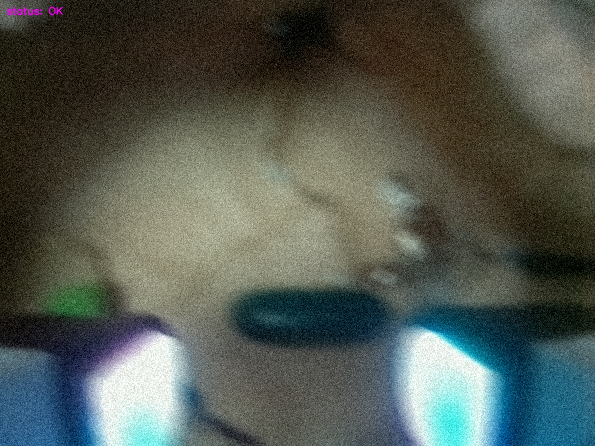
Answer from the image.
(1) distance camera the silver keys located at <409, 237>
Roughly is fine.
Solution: 16 centimeters.
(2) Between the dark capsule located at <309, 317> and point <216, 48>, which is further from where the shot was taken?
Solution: Point <216, 48>.
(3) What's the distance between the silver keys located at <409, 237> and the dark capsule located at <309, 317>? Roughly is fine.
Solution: 7 centimeters.
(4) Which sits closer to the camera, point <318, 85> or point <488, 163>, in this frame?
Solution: Point <488, 163>.
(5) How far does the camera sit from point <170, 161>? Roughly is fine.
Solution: 15 centimeters.
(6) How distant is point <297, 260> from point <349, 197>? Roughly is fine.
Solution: 4 centimeters.
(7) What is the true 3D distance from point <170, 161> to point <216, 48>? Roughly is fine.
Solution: 6 centimeters.
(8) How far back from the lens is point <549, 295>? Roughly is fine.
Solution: 12 centimeters.
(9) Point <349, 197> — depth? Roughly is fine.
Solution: 16 centimeters.
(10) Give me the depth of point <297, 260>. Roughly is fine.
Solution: 15 centimeters.
